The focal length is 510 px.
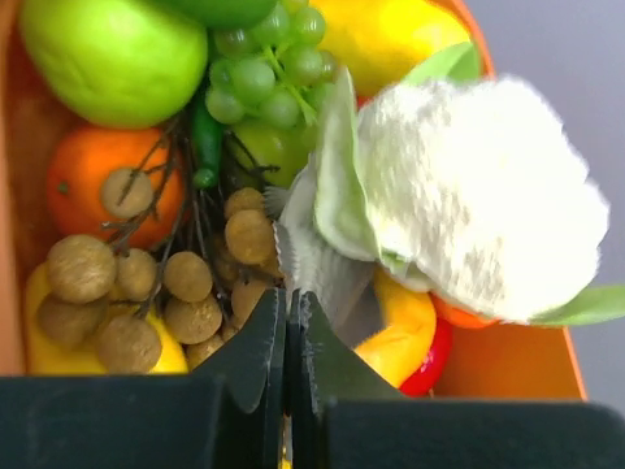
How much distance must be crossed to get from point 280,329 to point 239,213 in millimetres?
137

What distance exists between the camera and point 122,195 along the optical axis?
226 millimetres

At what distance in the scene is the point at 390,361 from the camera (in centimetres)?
24.7

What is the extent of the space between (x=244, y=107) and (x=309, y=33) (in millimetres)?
48

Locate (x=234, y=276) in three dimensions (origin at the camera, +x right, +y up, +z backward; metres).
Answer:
(-0.038, -0.020, -0.245)

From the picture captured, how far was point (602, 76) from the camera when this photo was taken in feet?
1.16

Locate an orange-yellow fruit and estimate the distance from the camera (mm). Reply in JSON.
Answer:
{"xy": [400, 326], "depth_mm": 247}

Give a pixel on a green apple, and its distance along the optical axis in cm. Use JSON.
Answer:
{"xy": [114, 40], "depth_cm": 20.1}

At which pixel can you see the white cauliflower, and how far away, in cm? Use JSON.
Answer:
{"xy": [478, 196], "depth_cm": 17.1}

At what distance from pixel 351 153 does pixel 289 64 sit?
0.10 m

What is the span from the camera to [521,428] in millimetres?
33

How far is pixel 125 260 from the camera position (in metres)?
0.22

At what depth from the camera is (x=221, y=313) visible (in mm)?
245

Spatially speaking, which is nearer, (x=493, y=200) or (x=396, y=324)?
(x=493, y=200)

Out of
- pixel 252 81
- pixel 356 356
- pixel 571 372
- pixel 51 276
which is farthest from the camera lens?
pixel 571 372

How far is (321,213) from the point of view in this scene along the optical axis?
17.1cm

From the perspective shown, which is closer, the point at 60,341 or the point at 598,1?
the point at 60,341

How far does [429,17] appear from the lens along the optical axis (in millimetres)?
284

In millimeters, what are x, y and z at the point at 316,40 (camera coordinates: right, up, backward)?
(2, 96, -254)

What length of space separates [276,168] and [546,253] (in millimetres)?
135
